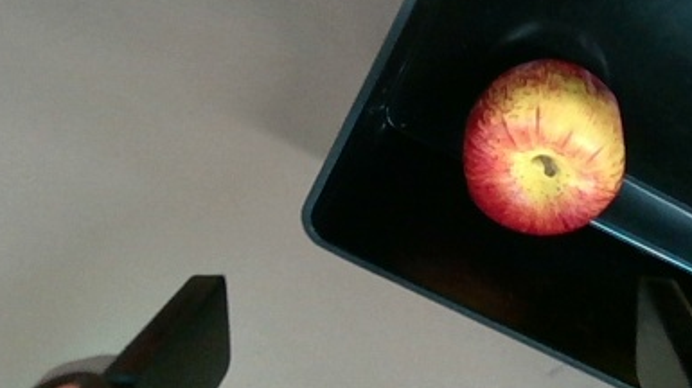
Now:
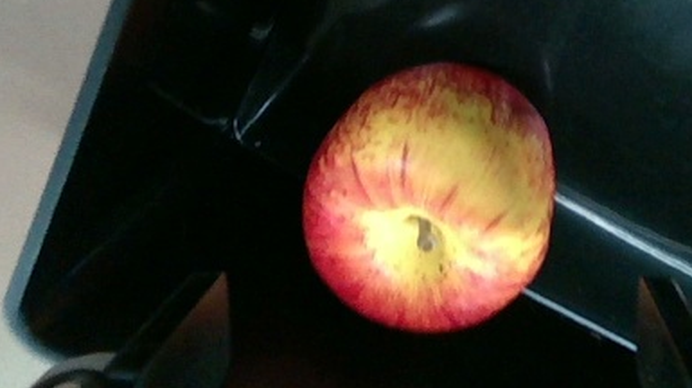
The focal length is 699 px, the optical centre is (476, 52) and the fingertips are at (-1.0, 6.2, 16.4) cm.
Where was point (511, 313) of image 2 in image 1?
[588, 237]
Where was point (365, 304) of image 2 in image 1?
[509, 215]
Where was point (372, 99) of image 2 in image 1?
[506, 83]
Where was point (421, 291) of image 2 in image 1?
[546, 205]
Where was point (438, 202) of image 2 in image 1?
[560, 143]
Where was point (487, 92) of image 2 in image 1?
[579, 75]
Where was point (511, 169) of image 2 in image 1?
[603, 121]
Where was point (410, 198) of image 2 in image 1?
[542, 141]
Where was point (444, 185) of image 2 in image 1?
[564, 132]
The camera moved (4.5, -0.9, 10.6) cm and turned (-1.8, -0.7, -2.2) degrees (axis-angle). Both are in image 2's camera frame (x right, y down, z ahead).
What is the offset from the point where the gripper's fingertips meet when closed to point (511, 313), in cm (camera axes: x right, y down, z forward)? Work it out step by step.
Same point in image 1: (588, 237)
Lens distortion: small
Without the rotation = (588, 237) rotated by (1.8, 0.7, 2.2) degrees = (589, 218)
Shift in y = 218 − 313 = -95 px
Pixels from centre = 218 − 52 = 166 px
Depth = (focal length × move down − pixels from centre × move ahead) / shift = (699 × (-0.9) − 166 × 10.6) / (-95) = (-629.1 − 1759.6) / (-95) = -2388.7 / (-95) = 25.1 cm
Right of the camera = (x − centre x) × depth / focal length = (511 − 476) × 25.1 / 699 = 1.3 cm
Down from the camera = (y − centre y) × depth / focal length = (313 − 52) × 25.1 / 699 = 9.4 cm
Offset = (right, down, depth) − fingertips = (1.3, 9.4, 25.1) − (-1.0, 6.2, 16.4) = (2.3, 3.2, 8.7) cm
Would closing now pinch that exact spot? no
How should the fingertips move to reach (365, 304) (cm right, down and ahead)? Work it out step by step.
Same point in image 1: (509, 215)
Lens distortion: small
Without the rotation = (509, 215) rotated by (1.8, 0.7, 2.2) degrees = (511, 193)
Shift in x = 511 − 365 = 146 px
Pixels from centre = 511 − 476 = 35 px
Depth = (focal length × move right − pixels from centre × move ahead) / shift = (699 × 4.5 − 35 × 10.6) / 146 = (3145.5 − 371) / 146 = 2774.5 / 146 = 19.0 cm
Right of the camera = (x − centre x) × depth / focal length = (365 − 476) × 19.0 / 699 = -3.0 cm
Down from the camera = (y − centre y) × depth / focal length = (304 − 52) × 19.0 / 699 = 6.8 cm
Offset = (right, down, depth) − fingertips = (-3.0, 6.8, 19.0) − (-1.0, 6.2, 16.4) = (-2.0, 0.6, 2.6) cm
Would closing now pinch that exact spot? no
